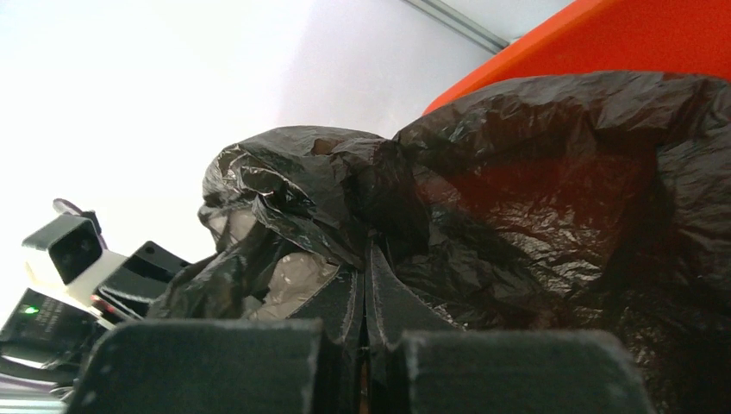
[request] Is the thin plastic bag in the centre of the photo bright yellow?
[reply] No, the plastic bag is black.
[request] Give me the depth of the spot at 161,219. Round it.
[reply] 74 centimeters
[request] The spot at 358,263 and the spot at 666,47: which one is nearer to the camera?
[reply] the spot at 358,263
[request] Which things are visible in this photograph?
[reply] The photograph shows a crumpled black plastic bag, a red-orange object with a curved edge, dark gripper fingers, some black and white equipment at the left, and a pale surface.
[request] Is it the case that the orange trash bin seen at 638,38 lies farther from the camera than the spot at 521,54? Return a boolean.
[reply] false
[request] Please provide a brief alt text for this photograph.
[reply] Gripper at a crumpled plastic bag
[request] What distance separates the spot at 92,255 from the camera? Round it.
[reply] 31 centimeters
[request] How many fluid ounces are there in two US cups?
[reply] 16 US fluid ounces
